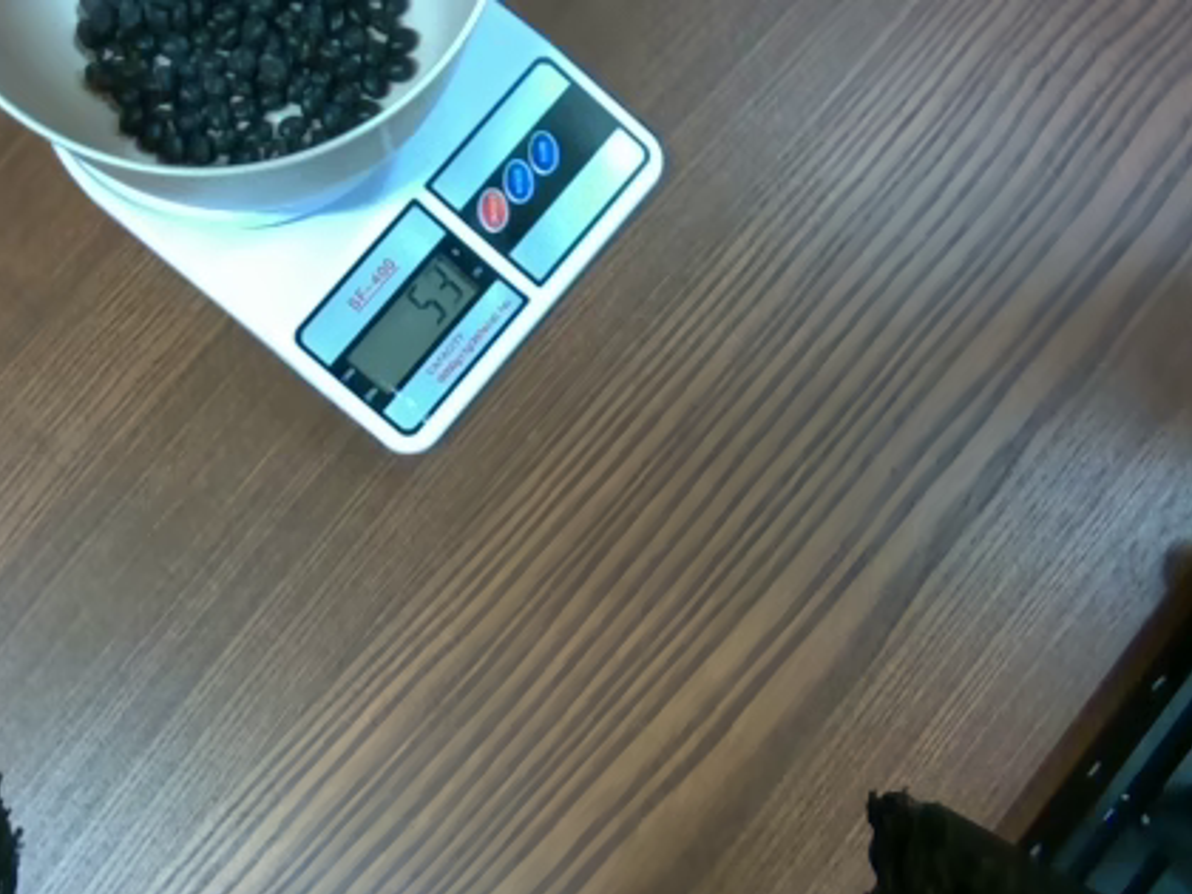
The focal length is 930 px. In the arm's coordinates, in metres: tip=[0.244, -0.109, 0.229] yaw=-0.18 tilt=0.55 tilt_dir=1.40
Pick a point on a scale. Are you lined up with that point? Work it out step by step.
Scale: pixel (461, 285)
Spot straight below the gripper: (463, 671)
Gap right in the image ≈ -0.003 m
Gap up in the image ≈ 0.138 m
Image right, in the arm's axes = (cos(yaw), sin(yaw)) = (cos(-0.18), sin(-0.18)) = (0.984, -0.179)
Image up, in the arm's axes = (-sin(yaw), cos(yaw)) = (0.179, 0.984)
Move = gap right × image right + gap up × image up = -0.003 × (0.984, -0.179) + 0.138 × (0.179, 0.984) = (0.022, 0.136) m
New position = tip + move = (0.244, -0.109) + (0.022, 0.136) = (0.266, 0.027) m
Distance to move = √(0.022² + 0.136²) = 0.138 m
Lined up (within 0.02 m)? 0.138 ≥ 0.02, so no
